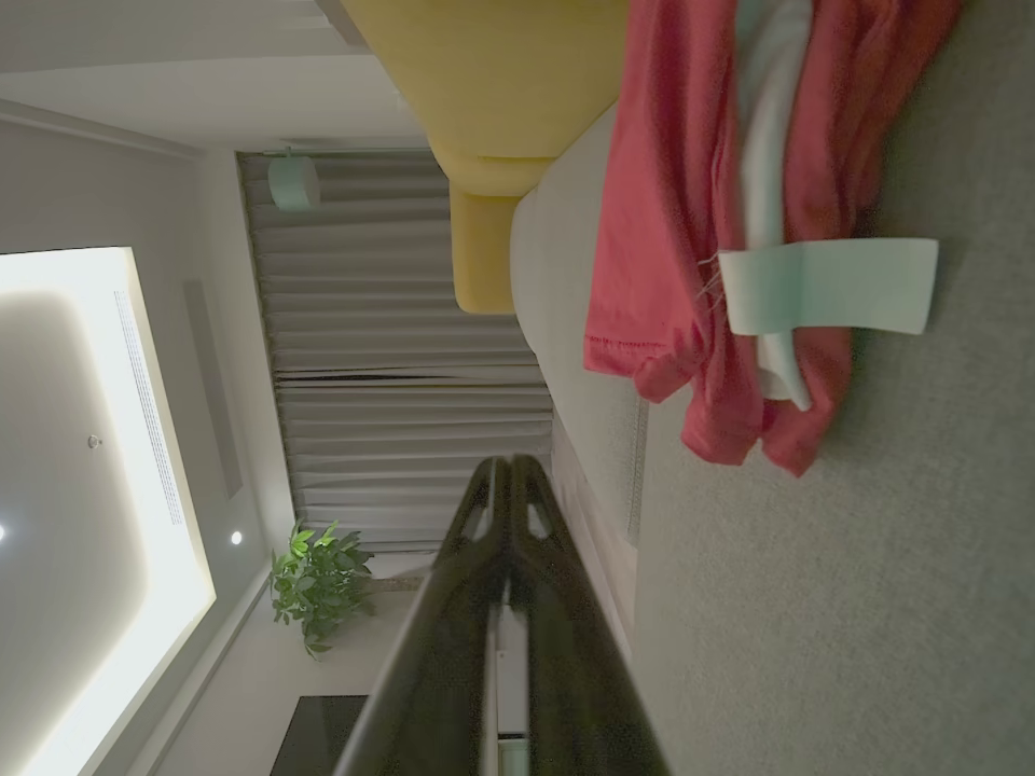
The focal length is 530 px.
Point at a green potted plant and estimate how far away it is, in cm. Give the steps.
Position in the image: (318, 583)
Edge pixels: (319, 532), (323, 652)
Apparent size = √((323 − 319)² + (652 − 532)²) = 120 px
True size ≈ 78.1 cm
Distance = focal length × true size ÷ apparent size = 530 × 78.1 ÷ 120 = 344.9 cm
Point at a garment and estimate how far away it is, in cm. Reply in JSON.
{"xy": [666, 217], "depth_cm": 17.0}
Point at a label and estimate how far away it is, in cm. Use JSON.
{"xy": [827, 285], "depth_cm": 15.1}
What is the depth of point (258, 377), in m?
3.749
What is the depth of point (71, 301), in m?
2.226
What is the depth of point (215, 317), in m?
3.527
